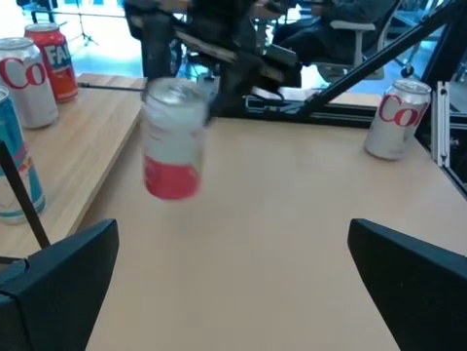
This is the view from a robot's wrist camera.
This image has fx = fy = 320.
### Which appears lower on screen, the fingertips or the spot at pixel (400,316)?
the spot at pixel (400,316)

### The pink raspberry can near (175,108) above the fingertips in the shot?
yes

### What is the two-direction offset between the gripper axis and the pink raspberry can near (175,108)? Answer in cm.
left by 3.5cm and up by 2.1cm

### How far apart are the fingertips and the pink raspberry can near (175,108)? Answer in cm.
16.5cm

